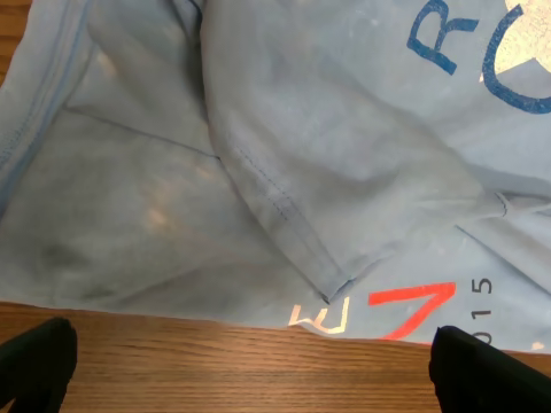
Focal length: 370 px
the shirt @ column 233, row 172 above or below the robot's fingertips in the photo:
above
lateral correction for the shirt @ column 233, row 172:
left
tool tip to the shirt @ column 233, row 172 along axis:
0.107 m
